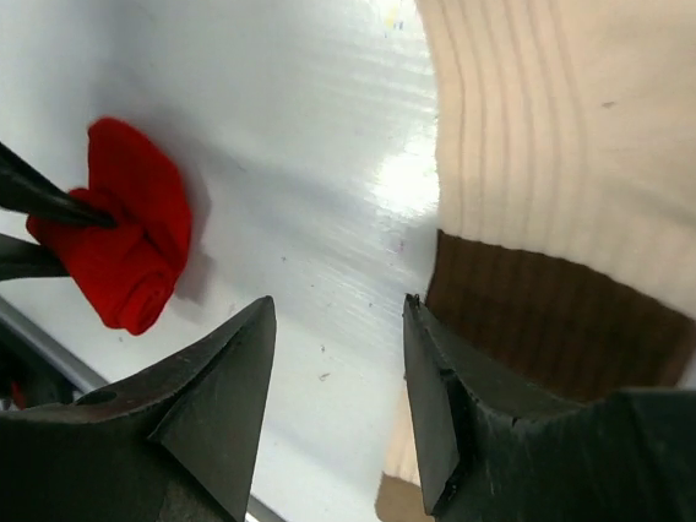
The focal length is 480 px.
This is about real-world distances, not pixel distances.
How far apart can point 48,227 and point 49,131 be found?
8.2 cm

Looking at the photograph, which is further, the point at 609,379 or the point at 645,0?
the point at 609,379

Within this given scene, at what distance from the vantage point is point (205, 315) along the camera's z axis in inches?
9.94

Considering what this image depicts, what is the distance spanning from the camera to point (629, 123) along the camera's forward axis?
0.126 m

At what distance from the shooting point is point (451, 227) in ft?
0.519

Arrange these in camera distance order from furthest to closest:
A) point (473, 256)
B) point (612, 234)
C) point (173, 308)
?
1. point (173, 308)
2. point (473, 256)
3. point (612, 234)

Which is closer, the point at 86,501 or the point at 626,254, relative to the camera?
the point at 86,501

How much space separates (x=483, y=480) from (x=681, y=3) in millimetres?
123

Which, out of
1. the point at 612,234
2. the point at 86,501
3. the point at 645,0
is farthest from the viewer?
the point at 612,234

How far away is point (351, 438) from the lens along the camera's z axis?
0.221m

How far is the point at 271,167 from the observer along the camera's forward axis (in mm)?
198

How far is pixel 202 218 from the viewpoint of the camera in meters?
0.231

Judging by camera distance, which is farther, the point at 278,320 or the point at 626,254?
the point at 278,320

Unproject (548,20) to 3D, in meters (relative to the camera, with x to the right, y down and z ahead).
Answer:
(0.054, -0.065, 0.127)

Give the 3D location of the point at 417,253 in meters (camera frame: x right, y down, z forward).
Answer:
(0.025, -0.003, 0.173)

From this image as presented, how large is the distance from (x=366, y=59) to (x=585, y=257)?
0.311ft

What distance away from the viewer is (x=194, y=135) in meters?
0.217

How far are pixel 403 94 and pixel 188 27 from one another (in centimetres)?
10.4

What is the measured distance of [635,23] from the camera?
0.119 metres

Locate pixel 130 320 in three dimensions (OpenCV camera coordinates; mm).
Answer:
(-102, 28, 226)

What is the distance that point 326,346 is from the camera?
0.212 m

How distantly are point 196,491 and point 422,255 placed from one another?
0.372 feet

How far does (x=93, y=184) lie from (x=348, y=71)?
15.2 centimetres
